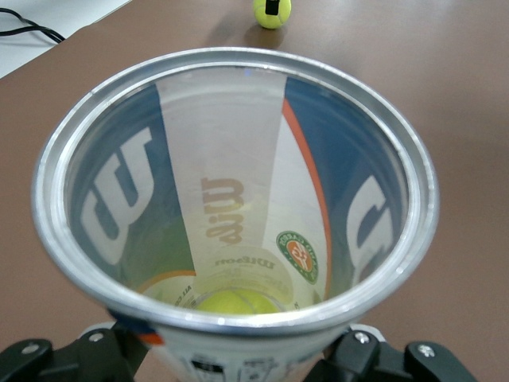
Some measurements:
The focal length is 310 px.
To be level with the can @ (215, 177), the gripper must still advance 0.4 inches.
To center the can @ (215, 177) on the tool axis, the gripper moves 0.5 inches to the left and 2.8 inches up.
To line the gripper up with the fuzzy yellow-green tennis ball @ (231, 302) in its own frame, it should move 0.3 inches to the left and 0.8 inches down.
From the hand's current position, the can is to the left.
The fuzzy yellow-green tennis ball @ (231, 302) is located 2.4 inches from the end effector's fingertips.
